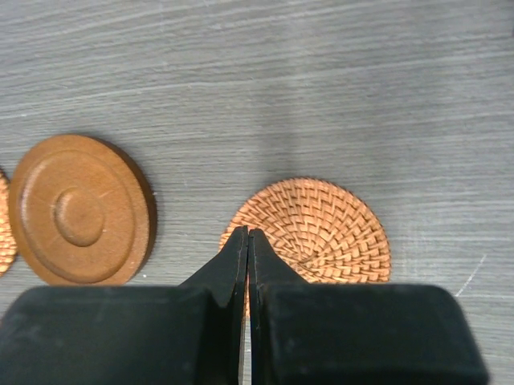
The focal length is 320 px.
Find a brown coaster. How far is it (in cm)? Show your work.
Location: (318, 226)
Edge pixels: (245, 203), (389, 259)
Size in the image = sqrt((389 - 245)**2 + (259 - 203)**2) = 155 px
True size ~ 8.7 cm
Distance from the camera = focal length * true size / size in the image = 320 * 8.7 / 155 = 18.0 cm
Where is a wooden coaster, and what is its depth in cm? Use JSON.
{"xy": [83, 212], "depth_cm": 21.1}
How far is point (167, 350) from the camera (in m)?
0.031
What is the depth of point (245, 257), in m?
0.103
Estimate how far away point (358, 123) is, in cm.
17.4
